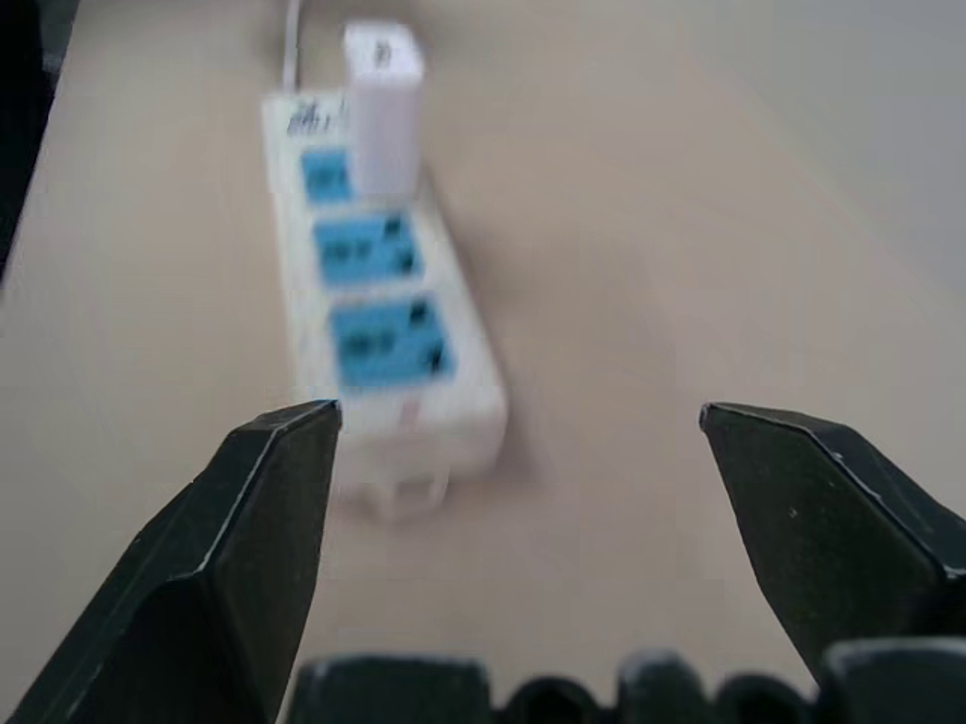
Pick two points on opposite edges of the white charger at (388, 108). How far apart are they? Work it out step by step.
Real size ≈ 2.4 cm
Endpoints: (350, 111), (420, 107)
Size in the image = sqrt((420 - 350)^2 + (111 - 107)^2) = 70 px
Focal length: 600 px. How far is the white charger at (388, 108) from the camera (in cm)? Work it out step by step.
Distance from the camera = focal length * real size / size in the image = 600 * 2.4 / 70 = 20.6 cm
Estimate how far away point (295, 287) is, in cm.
19.5
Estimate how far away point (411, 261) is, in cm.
20.7
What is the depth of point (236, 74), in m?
0.317
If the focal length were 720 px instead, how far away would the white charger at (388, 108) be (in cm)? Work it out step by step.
Distance from the camera = focal length * real size / size in the image = 720 * 2.4 / 70 = 24.7 cm
